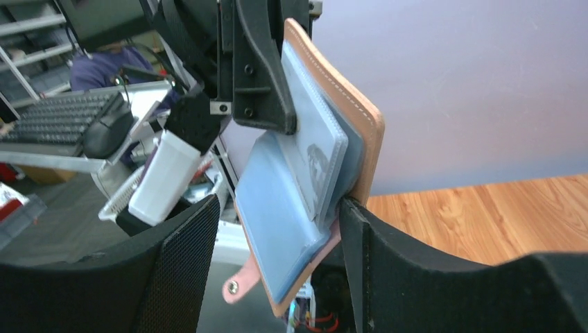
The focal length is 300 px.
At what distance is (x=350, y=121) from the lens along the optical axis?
0.12m

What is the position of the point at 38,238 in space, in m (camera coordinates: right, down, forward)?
(-2.243, 0.652, 2.620)

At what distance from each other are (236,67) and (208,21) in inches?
3.33

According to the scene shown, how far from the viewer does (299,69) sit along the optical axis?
0.494 ft

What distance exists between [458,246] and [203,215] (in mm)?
575

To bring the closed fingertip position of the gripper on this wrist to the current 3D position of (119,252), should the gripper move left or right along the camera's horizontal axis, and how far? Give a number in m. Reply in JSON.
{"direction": "left", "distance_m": 0.039}

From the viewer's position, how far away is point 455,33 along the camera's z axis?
54.9 cm

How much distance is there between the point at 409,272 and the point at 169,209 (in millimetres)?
415

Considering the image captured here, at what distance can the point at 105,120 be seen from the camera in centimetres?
46.0

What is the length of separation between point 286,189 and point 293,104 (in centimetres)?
5.3

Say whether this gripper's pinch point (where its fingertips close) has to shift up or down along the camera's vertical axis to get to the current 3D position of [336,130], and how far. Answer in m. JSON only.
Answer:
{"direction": "up", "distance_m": 0.033}

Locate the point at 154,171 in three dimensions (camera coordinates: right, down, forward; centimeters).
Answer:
(-17.7, 0.8, 38.5)

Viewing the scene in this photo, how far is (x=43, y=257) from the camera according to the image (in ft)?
7.72

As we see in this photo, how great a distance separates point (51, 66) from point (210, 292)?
14.470 feet

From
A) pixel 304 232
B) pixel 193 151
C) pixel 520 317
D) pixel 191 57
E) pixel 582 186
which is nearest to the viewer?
pixel 520 317

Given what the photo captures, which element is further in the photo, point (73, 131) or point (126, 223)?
point (73, 131)

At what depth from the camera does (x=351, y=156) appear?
0.12m

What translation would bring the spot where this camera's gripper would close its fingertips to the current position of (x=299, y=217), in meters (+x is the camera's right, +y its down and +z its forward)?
(0.010, 0.010, 0.019)

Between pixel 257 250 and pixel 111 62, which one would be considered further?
pixel 111 62

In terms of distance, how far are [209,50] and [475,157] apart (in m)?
0.64

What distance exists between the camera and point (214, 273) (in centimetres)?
64.9

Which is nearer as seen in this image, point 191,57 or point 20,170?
point 191,57

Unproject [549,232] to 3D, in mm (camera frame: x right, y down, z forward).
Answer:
(467, 123, 534)

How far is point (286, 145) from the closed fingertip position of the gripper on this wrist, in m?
0.04

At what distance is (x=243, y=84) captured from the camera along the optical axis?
210 mm

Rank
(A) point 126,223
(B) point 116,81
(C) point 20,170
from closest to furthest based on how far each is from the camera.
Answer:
1. (A) point 126,223
2. (B) point 116,81
3. (C) point 20,170

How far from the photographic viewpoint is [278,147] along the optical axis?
194 mm
